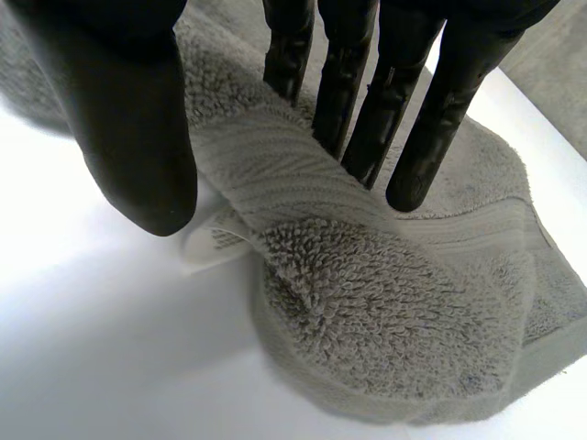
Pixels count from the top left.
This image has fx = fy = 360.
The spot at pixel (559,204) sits 389 mm from the camera.
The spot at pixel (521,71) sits 550 mm from the camera.
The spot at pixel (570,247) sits 351 mm from the camera.
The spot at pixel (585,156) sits 506 mm from the camera.
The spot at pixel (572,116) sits 512 mm from the camera.
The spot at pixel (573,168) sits 469 mm from the camera.
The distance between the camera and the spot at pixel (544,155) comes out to 447 mm.
